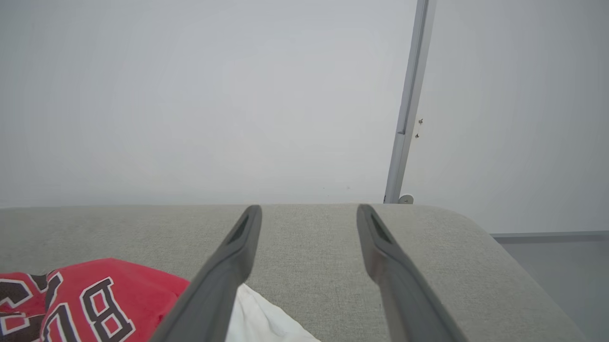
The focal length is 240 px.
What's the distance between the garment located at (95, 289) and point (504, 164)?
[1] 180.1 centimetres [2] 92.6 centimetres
[2] 92.6 centimetres
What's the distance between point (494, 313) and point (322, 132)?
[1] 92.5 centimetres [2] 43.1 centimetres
[2] 43.1 centimetres
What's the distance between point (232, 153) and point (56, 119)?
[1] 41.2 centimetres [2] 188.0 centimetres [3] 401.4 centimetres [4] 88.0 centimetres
[1] 41.2 centimetres
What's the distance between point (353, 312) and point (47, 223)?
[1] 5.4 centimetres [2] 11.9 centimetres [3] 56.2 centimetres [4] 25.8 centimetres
[3] 56.2 centimetres
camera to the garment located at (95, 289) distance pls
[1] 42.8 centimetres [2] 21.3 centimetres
[2] 21.3 centimetres
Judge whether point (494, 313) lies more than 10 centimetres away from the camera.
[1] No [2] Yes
[2] Yes
